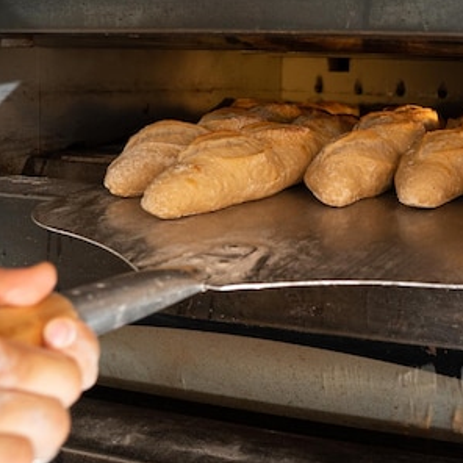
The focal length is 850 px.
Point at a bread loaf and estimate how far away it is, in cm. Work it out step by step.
Location: (240, 166)
Opposite edges: (143, 204), (354, 119)
Span in the image = √((354 - 143)² + (204 - 119)²) = 227 px
Real span ≈ 21.3 cm
Depth = focal length · real span / span in the image = 850 · 21.3 / 227 = 79.8 cm
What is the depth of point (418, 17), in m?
0.71
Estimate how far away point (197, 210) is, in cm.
75.6
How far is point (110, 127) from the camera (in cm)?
105.4
